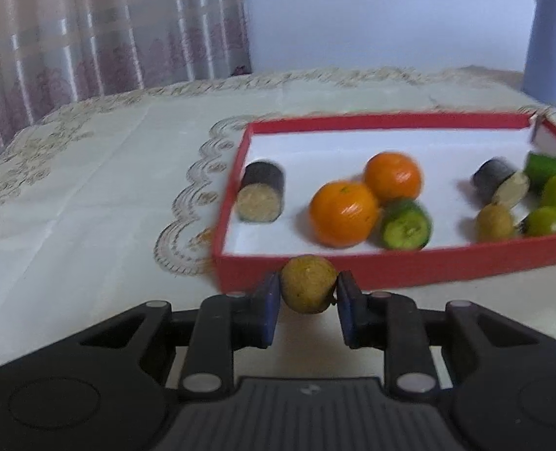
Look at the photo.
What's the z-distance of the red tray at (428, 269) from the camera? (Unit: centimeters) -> Around 18.8 cm
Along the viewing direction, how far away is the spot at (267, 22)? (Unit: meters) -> Around 1.163 m
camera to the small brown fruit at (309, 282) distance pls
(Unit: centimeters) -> Around 14.0 cm
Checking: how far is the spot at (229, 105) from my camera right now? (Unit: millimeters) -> Around 487 mm
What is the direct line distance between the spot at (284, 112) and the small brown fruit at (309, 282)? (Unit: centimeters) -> Around 34.9 cm
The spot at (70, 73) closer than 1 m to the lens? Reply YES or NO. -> YES
